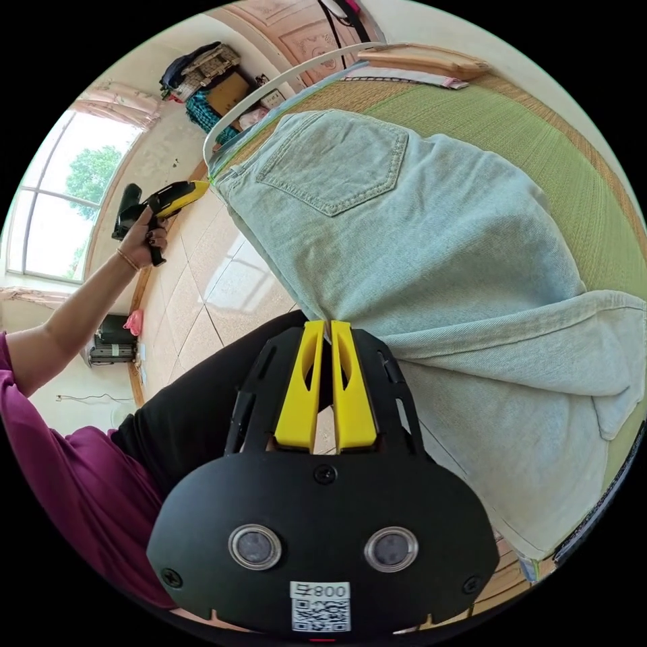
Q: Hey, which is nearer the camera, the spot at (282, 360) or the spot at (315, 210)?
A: That's the spot at (282, 360).
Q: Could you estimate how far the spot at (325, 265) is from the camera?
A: Somewhere near 20.6 cm.
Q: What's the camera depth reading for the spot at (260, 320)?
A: Approximately 95.9 cm.
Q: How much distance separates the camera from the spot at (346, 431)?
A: I'd estimate 6.2 cm.
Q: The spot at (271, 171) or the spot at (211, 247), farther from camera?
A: That's the spot at (211, 247).
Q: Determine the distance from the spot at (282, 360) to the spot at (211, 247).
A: approx 153.8 cm
